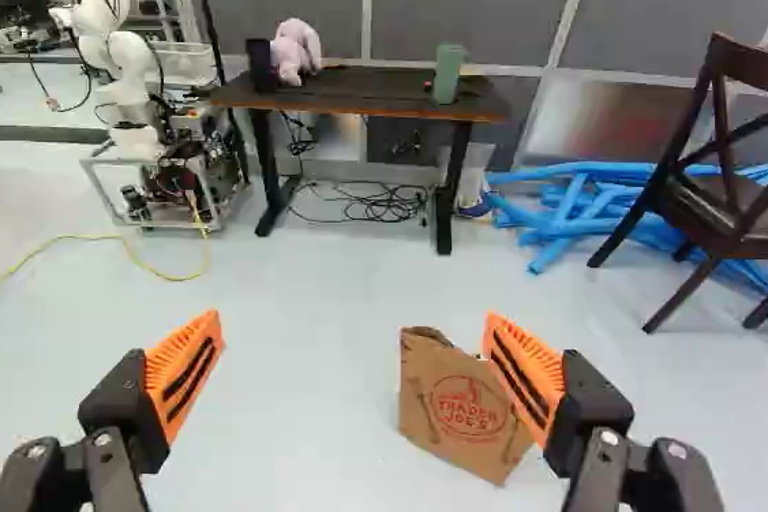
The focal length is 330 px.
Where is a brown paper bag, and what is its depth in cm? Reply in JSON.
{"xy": [454, 408], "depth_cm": 80.1}
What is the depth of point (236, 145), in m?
1.693
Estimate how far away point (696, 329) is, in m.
1.184
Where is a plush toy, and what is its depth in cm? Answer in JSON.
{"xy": [296, 53], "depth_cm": 125.9}
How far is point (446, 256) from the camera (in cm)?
147.6
